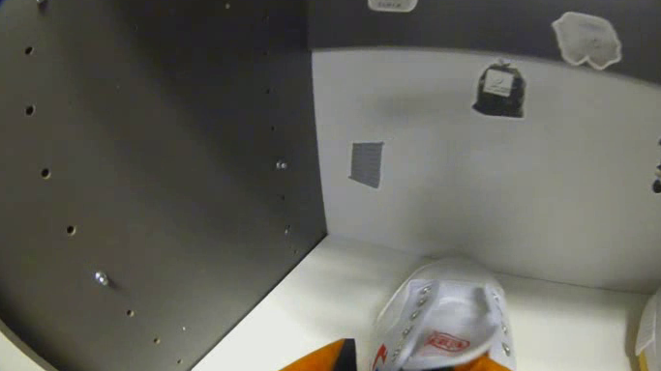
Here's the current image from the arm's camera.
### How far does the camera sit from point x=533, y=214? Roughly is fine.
I'd estimate 0.18 metres.

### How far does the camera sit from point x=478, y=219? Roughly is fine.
I'd estimate 0.21 metres.

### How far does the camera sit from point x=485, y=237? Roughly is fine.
I'd estimate 0.21 metres.

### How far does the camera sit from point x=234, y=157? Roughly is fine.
I'd estimate 0.19 metres.

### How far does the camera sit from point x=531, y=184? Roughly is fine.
I'd estimate 0.18 metres.

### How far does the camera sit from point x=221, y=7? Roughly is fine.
I'd estimate 0.14 metres.

